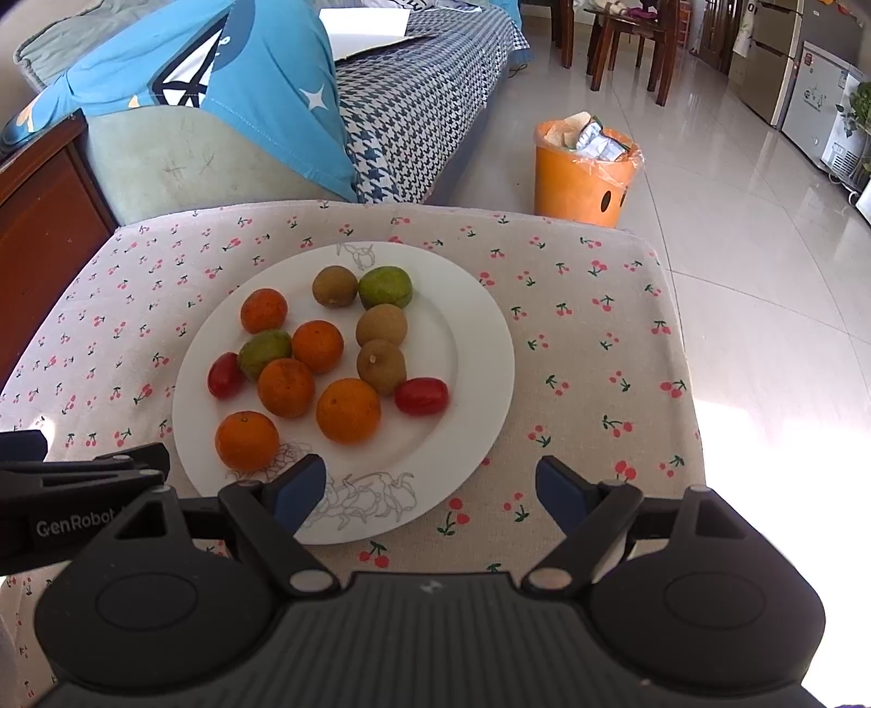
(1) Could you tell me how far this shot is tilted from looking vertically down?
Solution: Around 36 degrees.
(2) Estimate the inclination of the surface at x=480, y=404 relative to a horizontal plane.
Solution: Around 14 degrees.
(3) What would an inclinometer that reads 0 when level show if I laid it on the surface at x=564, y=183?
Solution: Around 85 degrees.
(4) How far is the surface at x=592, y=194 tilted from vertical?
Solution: Around 4 degrees.
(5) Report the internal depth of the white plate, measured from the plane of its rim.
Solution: Around 1.2 cm.
